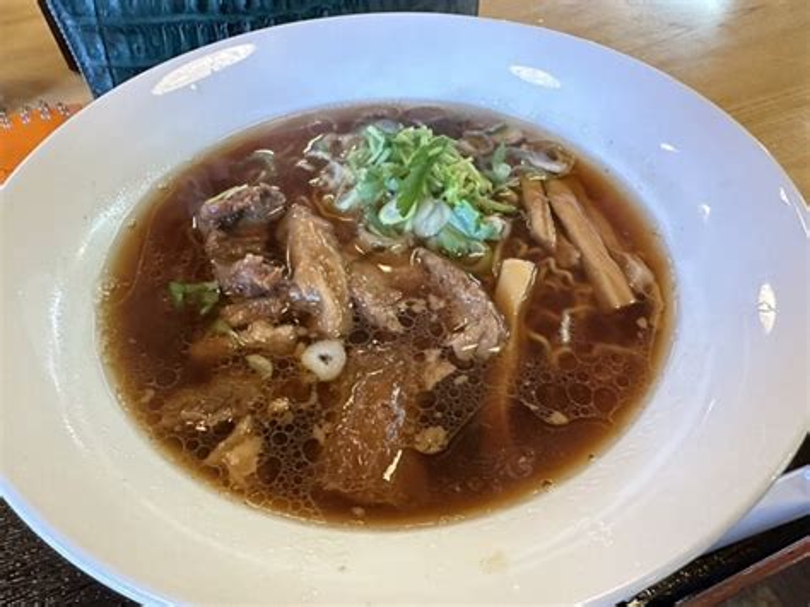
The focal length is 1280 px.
**Question:** What's the camera depth reading for the brown broth at 453,471?
**Answer:** I'd say 0.415 m.

**Question:** Quick one: is the brown broth at 453,471 under 0.4 m wide?
**Answer:** yes

